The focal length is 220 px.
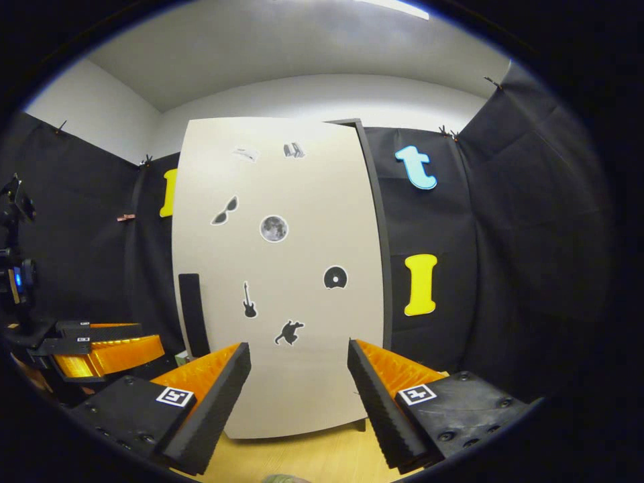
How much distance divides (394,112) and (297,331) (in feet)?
4.940

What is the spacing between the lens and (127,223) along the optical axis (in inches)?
35.05

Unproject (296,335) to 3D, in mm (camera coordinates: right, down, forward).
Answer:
(-43, 201, 366)

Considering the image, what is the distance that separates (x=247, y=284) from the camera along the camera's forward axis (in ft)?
1.197

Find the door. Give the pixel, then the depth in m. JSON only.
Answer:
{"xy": [280, 282], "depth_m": 0.375}

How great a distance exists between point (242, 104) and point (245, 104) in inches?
1.04

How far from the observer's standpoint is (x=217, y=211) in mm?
370

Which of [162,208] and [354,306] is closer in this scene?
[354,306]

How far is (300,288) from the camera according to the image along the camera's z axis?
0.379m

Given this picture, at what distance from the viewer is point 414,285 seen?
0.940 meters

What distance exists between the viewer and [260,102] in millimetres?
1201

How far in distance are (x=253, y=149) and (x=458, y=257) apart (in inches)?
41.52

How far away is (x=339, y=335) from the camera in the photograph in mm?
374

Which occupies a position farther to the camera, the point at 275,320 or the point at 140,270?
the point at 140,270

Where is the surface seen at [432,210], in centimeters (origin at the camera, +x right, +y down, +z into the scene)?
(55.9, -17.4, 97.4)

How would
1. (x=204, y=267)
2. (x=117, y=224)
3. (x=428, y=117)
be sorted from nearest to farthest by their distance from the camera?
(x=204, y=267), (x=117, y=224), (x=428, y=117)

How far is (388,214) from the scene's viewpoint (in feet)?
3.178

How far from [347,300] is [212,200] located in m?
0.337
